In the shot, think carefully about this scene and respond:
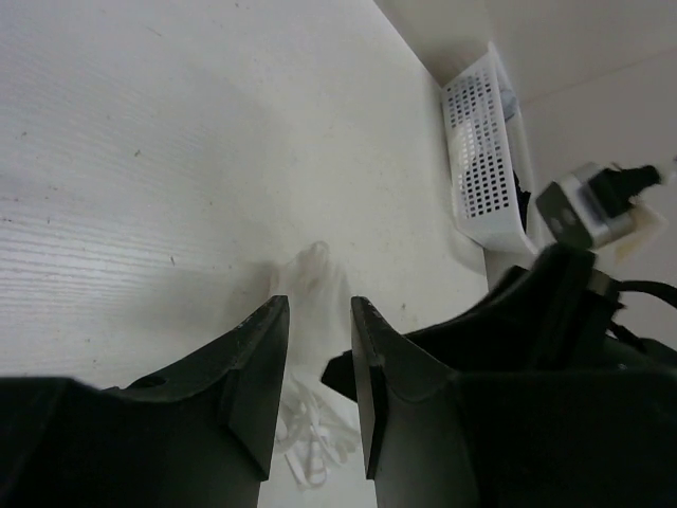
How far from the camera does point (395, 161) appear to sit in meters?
0.532

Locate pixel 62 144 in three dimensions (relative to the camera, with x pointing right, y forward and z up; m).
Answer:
(-0.134, 0.204, 0.058)

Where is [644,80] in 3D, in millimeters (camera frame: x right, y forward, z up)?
(567, 737, 323)

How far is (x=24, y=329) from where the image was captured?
178 mm

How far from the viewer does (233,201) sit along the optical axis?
11.46 inches

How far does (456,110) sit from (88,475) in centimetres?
77.2

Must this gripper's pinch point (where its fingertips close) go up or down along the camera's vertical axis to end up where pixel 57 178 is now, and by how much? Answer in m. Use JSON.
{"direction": "up", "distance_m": 0.056}

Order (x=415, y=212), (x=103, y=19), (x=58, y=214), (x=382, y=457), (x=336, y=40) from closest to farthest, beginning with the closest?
(x=382, y=457) → (x=58, y=214) → (x=103, y=19) → (x=336, y=40) → (x=415, y=212)

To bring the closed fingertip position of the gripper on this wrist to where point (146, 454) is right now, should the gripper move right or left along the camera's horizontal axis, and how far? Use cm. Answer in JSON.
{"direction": "left", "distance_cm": 1.8}

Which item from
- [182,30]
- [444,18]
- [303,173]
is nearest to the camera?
[182,30]

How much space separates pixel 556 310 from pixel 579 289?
0.012 m

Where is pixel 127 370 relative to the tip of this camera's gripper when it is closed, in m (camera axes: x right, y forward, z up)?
(-0.100, 0.061, -0.041)

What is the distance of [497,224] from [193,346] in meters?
0.526

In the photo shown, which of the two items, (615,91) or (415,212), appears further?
(615,91)

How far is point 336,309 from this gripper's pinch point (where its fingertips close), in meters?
0.209

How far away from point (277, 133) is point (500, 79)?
0.572 m

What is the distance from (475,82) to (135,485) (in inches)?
30.52

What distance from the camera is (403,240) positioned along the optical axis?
0.513 meters

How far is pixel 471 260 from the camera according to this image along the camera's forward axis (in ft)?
2.394

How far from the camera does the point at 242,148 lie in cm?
30.8

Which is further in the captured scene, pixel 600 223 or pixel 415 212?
pixel 415 212

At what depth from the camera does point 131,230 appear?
0.225 meters

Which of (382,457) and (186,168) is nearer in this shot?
(382,457)

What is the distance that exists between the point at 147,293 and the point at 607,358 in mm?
227

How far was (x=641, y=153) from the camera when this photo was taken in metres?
0.727

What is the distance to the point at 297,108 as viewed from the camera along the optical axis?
37.4 centimetres

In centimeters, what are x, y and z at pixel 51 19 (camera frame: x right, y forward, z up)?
(-14.3, 21.0, 12.3)
